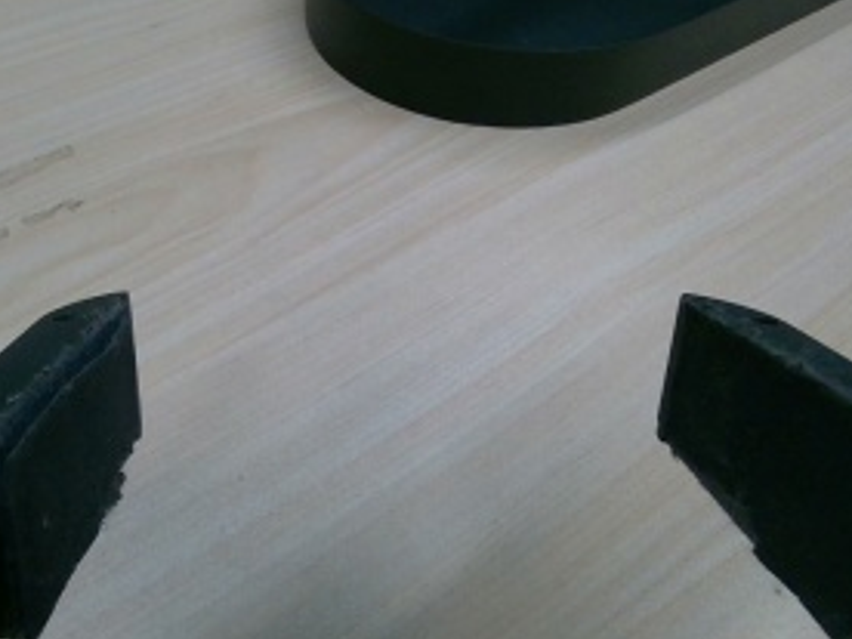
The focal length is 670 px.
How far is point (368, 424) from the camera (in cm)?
16.7
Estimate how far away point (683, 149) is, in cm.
22.9
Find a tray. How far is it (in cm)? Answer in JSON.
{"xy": [554, 75], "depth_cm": 22.1}
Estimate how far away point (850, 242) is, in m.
0.203
